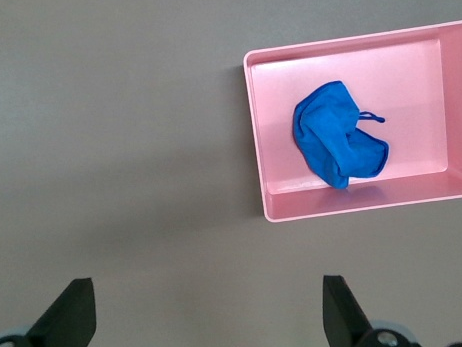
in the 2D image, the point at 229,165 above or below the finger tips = Above.
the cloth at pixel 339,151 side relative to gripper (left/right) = Right.
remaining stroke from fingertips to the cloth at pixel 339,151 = 15.8 in.
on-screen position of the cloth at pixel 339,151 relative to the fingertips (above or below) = Above.
